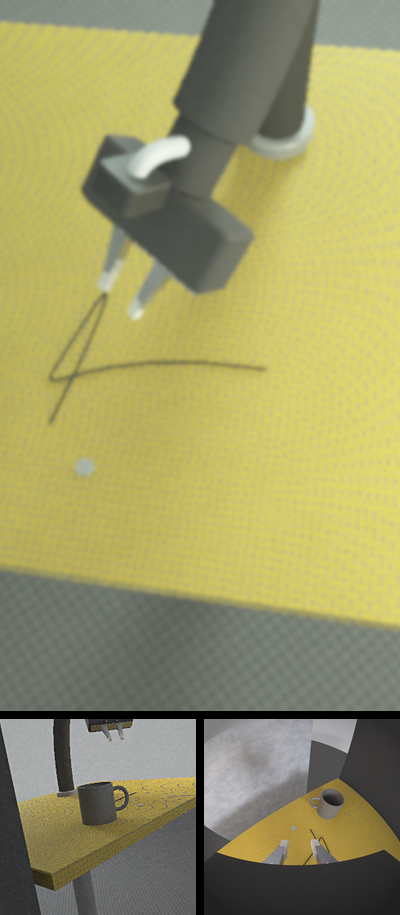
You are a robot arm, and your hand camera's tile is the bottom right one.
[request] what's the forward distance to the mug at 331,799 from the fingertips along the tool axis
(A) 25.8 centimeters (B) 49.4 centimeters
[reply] A
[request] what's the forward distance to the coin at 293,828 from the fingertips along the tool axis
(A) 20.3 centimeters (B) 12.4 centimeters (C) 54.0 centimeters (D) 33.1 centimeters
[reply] A
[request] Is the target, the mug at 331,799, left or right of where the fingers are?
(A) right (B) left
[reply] A
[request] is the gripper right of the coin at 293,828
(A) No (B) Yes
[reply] B
